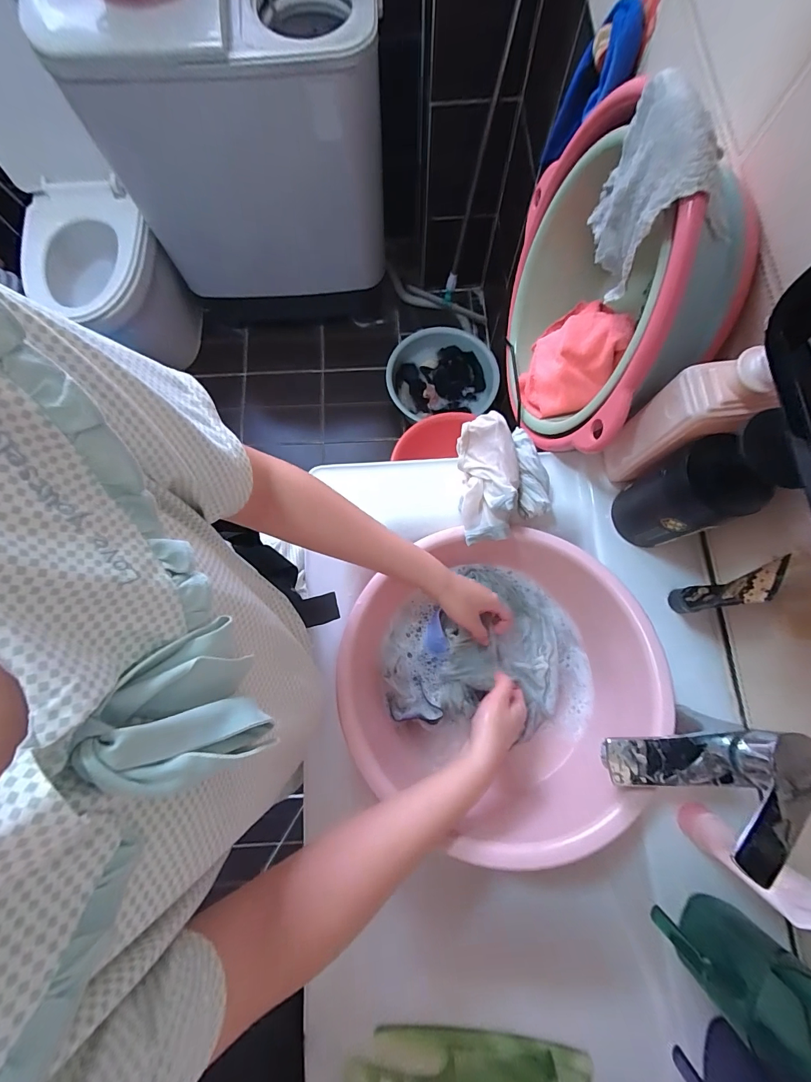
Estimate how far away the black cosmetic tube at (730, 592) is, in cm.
41.0
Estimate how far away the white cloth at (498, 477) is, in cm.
50.3
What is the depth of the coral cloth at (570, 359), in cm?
57.1
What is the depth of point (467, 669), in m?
0.498
